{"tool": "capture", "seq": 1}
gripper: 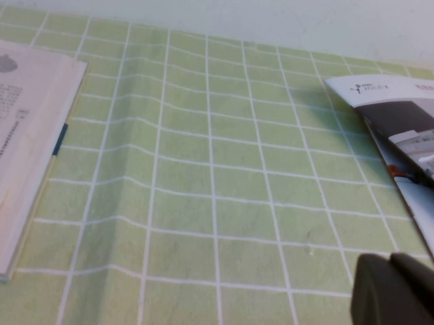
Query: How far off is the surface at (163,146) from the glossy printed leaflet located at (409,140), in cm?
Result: roughly 24.0 centimetres
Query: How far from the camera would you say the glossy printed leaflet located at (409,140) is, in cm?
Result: roughly 42.4 centimetres
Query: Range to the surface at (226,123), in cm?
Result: roughly 43.3 centimetres
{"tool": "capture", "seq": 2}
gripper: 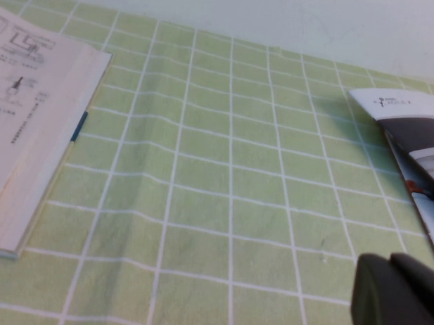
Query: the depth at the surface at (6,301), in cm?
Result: roughly 24.7 centimetres
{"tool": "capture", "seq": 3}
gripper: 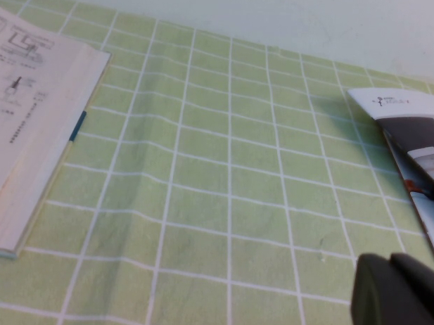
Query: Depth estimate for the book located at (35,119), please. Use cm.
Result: roughly 35.4 centimetres
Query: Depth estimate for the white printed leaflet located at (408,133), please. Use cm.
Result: roughly 44.3 centimetres
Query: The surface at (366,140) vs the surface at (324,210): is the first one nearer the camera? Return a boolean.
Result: false
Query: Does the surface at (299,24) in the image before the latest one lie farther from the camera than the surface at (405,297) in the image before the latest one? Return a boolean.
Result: true
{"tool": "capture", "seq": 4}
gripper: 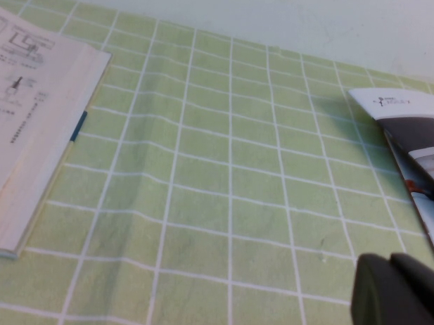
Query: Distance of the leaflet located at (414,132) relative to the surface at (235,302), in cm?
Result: roughly 28.0 centimetres
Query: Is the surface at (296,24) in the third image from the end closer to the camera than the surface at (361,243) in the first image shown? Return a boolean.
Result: false
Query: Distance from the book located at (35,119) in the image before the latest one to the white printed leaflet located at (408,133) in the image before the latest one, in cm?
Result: roughly 35.7 centimetres
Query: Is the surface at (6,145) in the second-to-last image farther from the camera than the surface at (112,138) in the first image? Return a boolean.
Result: false
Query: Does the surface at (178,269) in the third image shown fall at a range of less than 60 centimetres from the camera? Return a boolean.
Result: true
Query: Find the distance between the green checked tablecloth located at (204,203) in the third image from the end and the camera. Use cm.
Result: roughly 34.1 centimetres
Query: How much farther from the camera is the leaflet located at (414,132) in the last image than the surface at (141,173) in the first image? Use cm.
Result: 8.8 centimetres
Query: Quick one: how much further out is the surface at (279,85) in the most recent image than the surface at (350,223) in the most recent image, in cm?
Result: roughly 14.2 centimetres
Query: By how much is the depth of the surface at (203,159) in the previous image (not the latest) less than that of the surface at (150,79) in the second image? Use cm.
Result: 7.0 centimetres
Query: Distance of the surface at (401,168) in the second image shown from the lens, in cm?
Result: roughly 43.3 centimetres
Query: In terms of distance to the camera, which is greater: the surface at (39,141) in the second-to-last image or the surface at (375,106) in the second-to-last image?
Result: the surface at (375,106) in the second-to-last image
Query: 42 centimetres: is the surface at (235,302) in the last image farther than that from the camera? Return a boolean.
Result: false
